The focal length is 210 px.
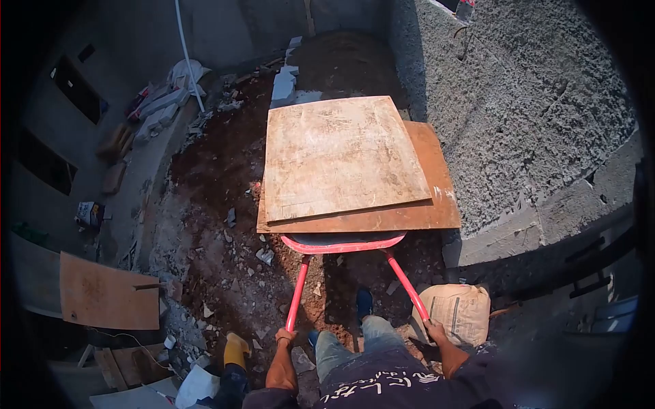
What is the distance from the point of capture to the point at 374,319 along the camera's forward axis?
0.844 m

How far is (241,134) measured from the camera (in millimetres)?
1956

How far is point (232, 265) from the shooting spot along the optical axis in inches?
58.17

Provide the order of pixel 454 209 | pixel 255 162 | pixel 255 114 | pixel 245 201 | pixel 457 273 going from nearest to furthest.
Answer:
1. pixel 454 209
2. pixel 457 273
3. pixel 245 201
4. pixel 255 162
5. pixel 255 114

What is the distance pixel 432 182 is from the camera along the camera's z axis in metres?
0.992

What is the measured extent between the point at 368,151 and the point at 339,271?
82.5 centimetres

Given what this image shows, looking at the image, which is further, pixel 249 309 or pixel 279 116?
pixel 249 309

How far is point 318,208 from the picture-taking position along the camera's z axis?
0.954m

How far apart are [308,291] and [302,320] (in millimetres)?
215

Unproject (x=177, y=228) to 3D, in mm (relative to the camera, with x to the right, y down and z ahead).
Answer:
(-1405, 166, 1541)

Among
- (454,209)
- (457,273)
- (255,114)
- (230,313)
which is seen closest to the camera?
(454,209)

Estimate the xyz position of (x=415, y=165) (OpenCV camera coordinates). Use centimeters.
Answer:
(43.7, -23.1, 100.0)

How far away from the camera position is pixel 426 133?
3.657 feet

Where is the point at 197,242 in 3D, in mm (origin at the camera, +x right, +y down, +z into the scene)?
(-1131, 272, 1507)

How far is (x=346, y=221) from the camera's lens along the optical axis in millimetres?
946

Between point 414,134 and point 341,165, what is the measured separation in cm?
50.2

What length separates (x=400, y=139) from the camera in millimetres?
1073

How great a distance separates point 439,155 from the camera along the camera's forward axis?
3.505 ft

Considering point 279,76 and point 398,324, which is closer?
point 398,324

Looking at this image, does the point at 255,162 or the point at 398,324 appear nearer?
the point at 398,324

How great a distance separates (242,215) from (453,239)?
148.3 centimetres

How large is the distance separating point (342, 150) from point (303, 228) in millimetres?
450

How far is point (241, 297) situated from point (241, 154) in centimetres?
130.7
